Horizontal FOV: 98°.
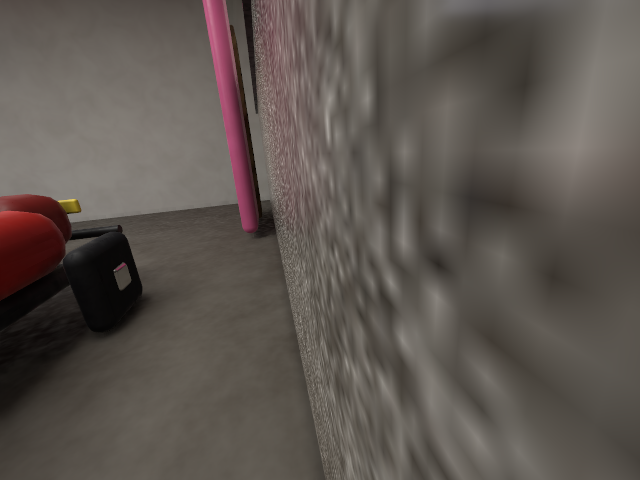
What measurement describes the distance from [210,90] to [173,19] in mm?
897

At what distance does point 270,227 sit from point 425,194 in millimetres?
2802

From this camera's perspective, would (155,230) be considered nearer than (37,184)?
Yes

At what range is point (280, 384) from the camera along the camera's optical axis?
2.939 ft

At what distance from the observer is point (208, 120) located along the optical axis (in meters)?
4.024

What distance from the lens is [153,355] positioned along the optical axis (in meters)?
1.083

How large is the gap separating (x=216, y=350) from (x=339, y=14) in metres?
1.174

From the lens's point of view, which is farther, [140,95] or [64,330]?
[140,95]

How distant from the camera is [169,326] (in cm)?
126.6

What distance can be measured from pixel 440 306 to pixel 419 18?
2.79 inches

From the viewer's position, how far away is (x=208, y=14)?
1924 mm

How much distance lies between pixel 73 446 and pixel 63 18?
192.62 inches

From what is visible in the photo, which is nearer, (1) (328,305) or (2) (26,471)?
(1) (328,305)

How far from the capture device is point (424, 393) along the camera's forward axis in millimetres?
89

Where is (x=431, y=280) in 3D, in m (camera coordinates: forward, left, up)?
(0.076, -0.031, -0.011)

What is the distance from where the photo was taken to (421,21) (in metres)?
0.064

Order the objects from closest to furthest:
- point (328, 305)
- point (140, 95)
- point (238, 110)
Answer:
point (328, 305) < point (238, 110) < point (140, 95)

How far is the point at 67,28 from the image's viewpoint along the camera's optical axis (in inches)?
134.95

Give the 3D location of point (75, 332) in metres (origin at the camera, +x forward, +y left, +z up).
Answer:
(1.283, 1.137, -0.430)

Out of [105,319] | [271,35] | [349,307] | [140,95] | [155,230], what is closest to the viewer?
[349,307]

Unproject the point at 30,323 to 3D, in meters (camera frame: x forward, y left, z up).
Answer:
(1.394, 1.463, -0.422)

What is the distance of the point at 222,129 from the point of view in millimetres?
4094

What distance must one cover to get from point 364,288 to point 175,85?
472.7 cm
